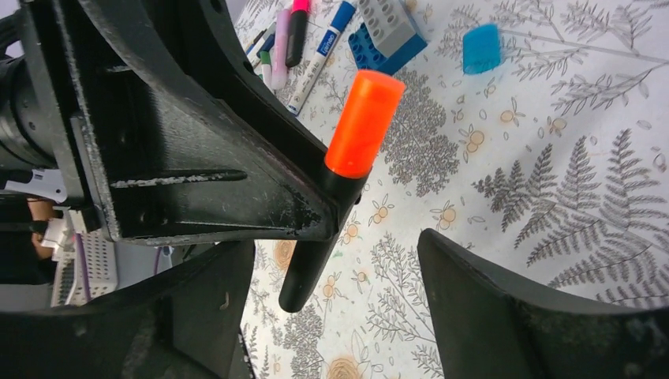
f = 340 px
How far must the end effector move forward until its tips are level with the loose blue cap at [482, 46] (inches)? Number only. 6.4
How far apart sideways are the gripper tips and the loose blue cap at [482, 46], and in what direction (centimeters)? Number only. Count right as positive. +10.7
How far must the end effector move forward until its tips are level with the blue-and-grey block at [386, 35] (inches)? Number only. 8.0
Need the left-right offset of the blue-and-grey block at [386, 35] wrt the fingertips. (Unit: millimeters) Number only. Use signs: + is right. +42
